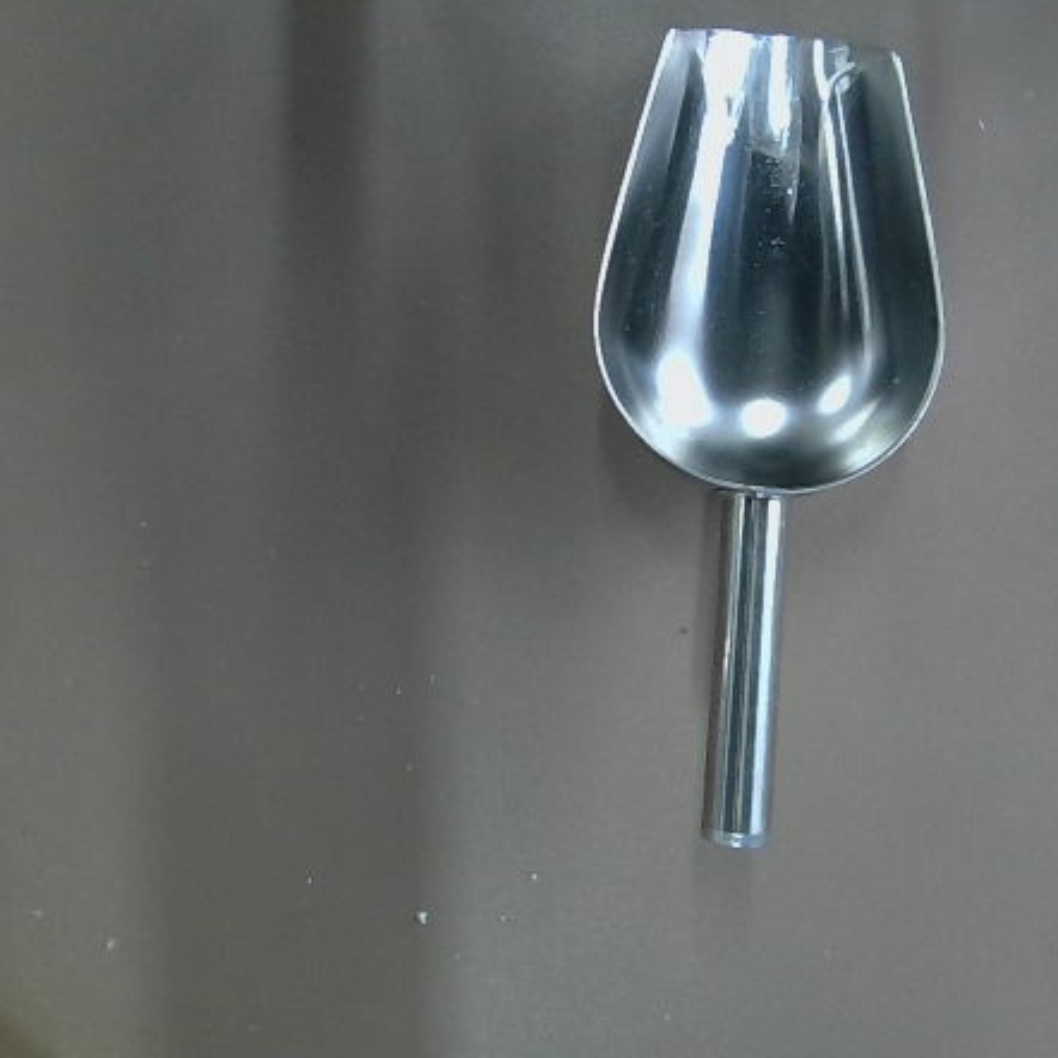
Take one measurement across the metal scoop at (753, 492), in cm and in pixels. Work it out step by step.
Actual size ≈ 23.2 cm
Opposite edges: (722, 843), (795, 37)
Size in pixels = √((795 − 722)² + (843 − 37)²) = 809 px
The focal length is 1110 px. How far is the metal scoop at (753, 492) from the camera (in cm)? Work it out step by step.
Distance from the camera = focal length × actual size / size in pixels = 1110 × 23.2 / 809 = 31.8 cm
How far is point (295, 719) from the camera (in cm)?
34.3
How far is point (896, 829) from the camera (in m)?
0.346
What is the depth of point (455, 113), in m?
0.341
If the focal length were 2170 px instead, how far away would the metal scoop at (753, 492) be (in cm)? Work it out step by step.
Distance from the camera = focal length × actual size / size in pixels = 2170 × 23.2 / 809 = 62.2 cm
